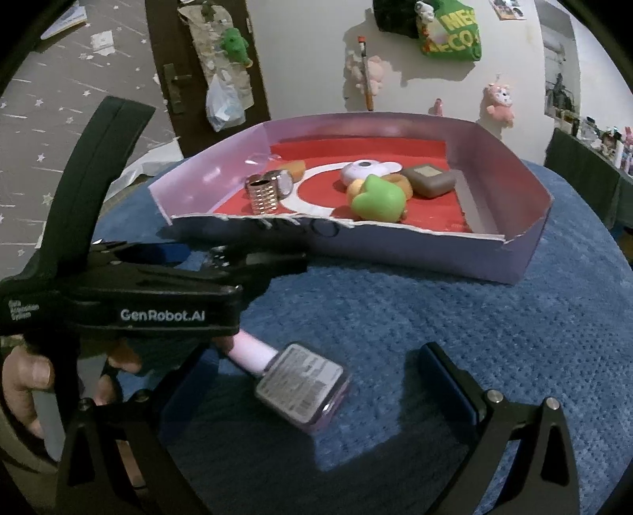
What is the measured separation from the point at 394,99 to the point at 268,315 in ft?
4.678

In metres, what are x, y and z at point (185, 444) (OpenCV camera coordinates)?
(-0.069, 0.089, 0.090)

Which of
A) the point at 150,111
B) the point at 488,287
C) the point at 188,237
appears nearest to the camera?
the point at 150,111

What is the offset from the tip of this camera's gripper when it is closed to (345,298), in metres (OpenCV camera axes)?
(0.016, -0.022, 0.015)

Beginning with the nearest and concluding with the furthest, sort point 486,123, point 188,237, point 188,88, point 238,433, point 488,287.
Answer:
point 238,433 < point 488,287 < point 188,237 < point 188,88 < point 486,123

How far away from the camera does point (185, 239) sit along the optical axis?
22.2cm

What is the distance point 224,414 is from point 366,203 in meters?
0.165

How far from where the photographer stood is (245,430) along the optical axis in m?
0.096

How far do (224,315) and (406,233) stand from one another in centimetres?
9.8

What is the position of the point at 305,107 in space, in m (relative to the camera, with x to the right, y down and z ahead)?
(-0.076, -1.054, 1.258)

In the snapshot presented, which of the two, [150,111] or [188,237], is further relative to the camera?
[188,237]

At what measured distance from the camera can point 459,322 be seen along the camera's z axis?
119 millimetres

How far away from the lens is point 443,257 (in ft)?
0.429

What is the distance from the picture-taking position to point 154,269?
3.67 inches

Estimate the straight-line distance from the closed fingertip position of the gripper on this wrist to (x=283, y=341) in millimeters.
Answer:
20

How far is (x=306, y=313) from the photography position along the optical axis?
141 millimetres

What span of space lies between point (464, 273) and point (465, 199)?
115 millimetres

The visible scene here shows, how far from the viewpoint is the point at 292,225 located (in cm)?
14.7

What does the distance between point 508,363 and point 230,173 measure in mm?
342

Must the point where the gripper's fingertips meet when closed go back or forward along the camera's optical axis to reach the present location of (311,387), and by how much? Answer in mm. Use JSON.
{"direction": "back", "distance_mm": 38}

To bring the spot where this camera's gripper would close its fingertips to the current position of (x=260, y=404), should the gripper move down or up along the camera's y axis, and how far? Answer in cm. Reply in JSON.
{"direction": "down", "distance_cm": 2.7}

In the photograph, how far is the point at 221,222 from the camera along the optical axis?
0.544ft

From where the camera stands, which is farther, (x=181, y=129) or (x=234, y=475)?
(x=181, y=129)

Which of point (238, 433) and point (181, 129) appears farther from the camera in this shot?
point (181, 129)

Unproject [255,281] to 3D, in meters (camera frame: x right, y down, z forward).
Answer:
(-0.036, 0.004, 0.136)

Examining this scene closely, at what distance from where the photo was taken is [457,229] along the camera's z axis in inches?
6.61

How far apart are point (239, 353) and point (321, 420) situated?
0.174 feet
